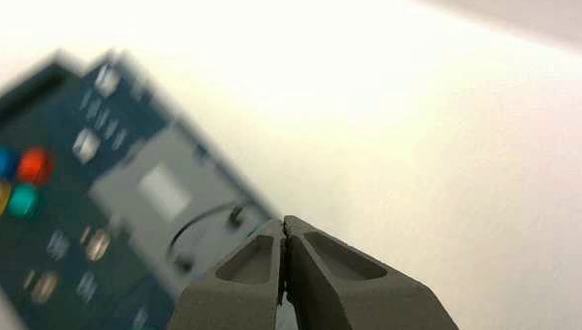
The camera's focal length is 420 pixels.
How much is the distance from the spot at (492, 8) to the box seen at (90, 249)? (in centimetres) ~55.9 centimetres
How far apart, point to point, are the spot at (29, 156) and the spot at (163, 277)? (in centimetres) ~17.0 centimetres
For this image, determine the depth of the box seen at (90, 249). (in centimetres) ~34.8 centimetres
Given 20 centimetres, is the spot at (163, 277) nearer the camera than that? no
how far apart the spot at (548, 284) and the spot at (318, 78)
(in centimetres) ~33.7 centimetres
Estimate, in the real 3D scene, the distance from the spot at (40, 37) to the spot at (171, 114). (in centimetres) ~27.5 centimetres
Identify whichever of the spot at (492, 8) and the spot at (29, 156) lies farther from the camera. the spot at (492, 8)
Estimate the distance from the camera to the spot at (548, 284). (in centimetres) ~45.8 centimetres
